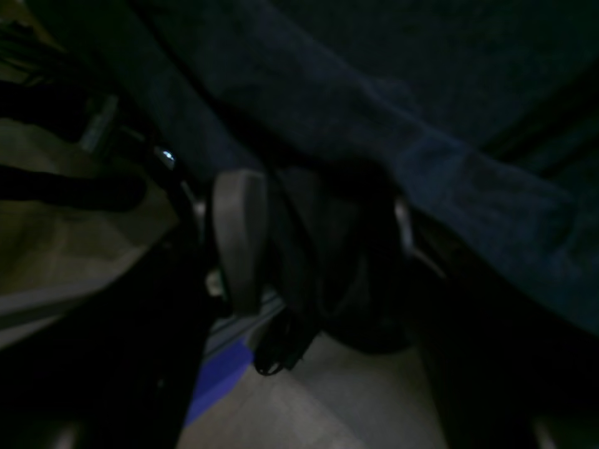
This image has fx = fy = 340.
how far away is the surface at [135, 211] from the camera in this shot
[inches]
42.1 inches

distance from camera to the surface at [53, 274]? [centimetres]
114.9 centimetres

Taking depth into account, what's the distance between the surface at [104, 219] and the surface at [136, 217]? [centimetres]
11.8 centimetres

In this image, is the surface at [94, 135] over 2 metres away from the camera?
nope

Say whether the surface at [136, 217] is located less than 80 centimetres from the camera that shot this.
nope

